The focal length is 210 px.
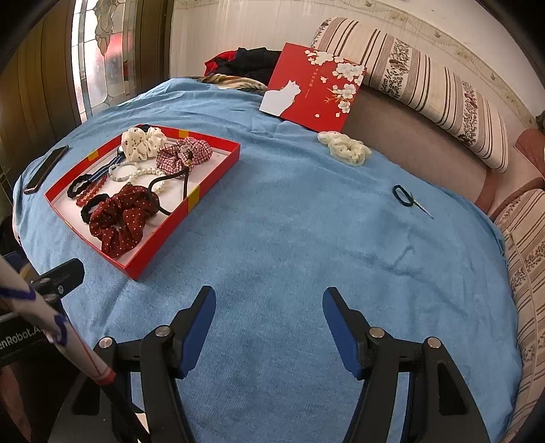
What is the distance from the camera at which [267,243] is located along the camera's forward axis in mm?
249

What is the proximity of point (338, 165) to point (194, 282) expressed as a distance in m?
0.339

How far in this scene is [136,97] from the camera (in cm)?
53.5

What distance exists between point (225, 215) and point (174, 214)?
0.069m

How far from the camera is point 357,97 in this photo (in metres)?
0.475

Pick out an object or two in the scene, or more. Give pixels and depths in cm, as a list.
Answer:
- blue cloth (290, 239): 25.9 cm
- cream scrunchie (344, 147): 40.6 cm
- red box lid (313, 89): 43.8 cm

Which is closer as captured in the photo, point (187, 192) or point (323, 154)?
point (187, 192)

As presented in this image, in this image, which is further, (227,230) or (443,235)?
(443,235)

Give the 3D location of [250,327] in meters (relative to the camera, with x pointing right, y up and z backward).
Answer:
(-0.017, -0.087, -0.183)

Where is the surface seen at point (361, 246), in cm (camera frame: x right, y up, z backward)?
(12.8, -1.6, -27.2)

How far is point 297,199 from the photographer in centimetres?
30.6

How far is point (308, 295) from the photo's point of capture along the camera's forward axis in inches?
8.46

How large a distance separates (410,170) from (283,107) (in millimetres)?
424

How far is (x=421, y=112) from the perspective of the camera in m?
0.393

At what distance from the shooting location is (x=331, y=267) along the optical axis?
0.243m

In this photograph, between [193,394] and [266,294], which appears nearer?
[193,394]

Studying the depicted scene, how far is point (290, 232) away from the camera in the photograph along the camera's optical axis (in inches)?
10.46

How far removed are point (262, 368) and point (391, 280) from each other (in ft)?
0.661
